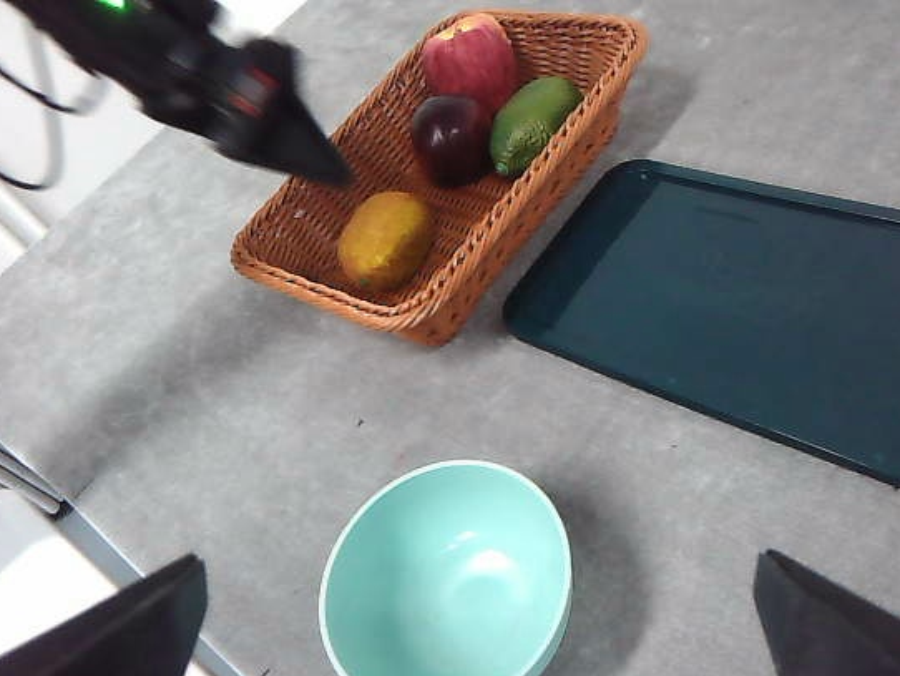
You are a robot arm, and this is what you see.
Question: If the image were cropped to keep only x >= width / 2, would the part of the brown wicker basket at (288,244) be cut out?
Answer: yes

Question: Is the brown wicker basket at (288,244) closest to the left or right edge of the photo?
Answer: left

